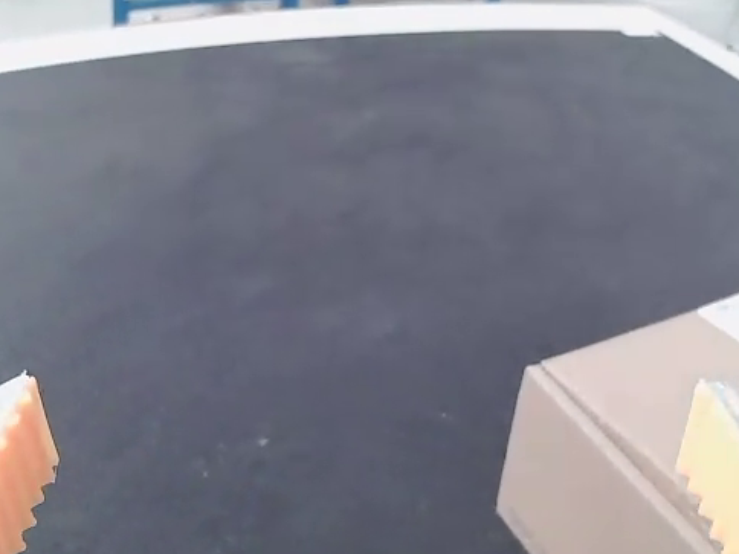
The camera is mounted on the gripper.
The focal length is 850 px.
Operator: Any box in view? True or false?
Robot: True
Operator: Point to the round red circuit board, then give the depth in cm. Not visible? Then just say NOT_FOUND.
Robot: NOT_FOUND
